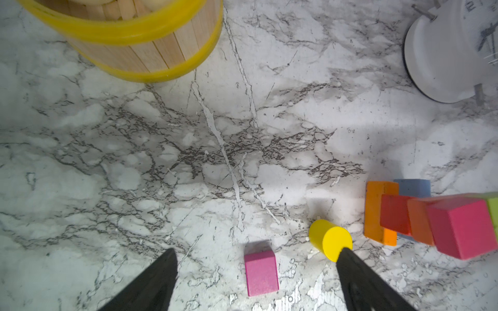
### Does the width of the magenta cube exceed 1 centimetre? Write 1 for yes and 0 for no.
1

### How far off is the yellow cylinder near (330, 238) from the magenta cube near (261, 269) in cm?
6.9 centimetres

